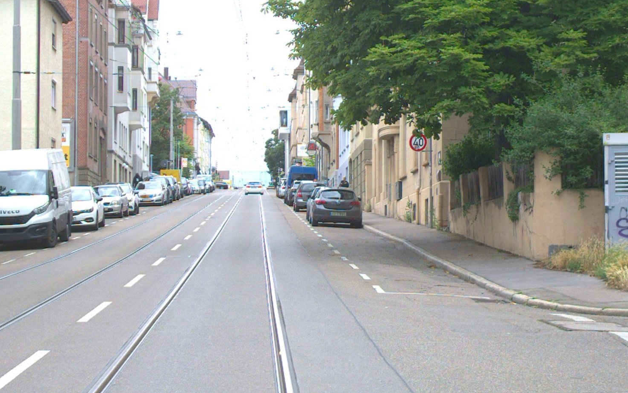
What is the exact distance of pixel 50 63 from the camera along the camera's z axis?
208 ft

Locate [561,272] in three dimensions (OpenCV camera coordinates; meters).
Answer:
(4.49, 1.36, 26.64)

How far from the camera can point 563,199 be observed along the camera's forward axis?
1130 inches

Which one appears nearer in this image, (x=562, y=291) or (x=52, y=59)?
(x=562, y=291)

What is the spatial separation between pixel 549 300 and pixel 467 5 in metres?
11.1

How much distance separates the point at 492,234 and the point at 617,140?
33.5ft

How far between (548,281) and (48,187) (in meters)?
17.8

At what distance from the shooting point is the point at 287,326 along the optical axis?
16.9 m

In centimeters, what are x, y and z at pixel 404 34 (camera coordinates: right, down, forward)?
(214, -380, 3472)

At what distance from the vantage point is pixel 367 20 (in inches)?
1321

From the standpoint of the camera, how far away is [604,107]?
28.1m

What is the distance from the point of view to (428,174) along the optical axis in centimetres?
5089

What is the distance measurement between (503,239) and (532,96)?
3.40 metres

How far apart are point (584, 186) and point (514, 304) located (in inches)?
301

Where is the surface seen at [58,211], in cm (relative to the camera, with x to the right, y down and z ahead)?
(-652, 37, 3720)

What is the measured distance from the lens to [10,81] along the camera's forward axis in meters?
62.9

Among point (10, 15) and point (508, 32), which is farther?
point (10, 15)

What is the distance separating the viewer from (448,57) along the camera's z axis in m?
30.3

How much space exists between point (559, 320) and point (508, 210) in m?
15.0

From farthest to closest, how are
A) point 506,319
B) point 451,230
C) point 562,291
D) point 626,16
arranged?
point 451,230, point 626,16, point 562,291, point 506,319

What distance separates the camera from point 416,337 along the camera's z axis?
51.2 ft

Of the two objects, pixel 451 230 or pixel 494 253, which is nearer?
pixel 494 253

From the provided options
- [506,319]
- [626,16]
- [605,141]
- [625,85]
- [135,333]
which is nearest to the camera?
[135,333]
